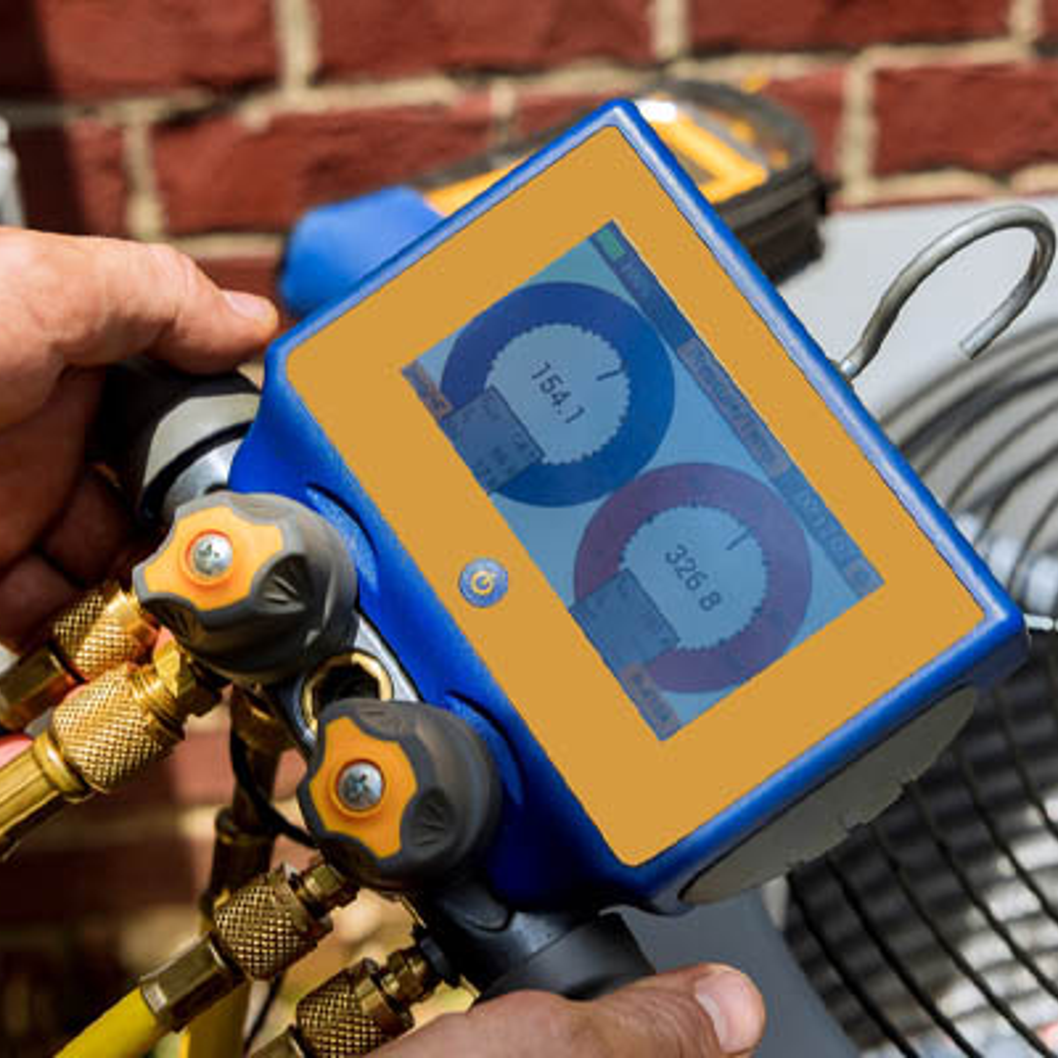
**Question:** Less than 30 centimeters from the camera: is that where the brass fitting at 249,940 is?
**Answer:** nope

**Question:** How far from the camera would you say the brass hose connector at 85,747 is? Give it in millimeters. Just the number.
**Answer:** 517

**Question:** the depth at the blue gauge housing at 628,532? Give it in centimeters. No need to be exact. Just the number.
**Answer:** 51

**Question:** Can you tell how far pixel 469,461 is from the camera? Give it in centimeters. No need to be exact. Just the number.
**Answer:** 52

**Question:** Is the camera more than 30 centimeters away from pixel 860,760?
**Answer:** yep

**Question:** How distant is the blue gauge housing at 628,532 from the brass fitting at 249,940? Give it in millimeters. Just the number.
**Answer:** 111

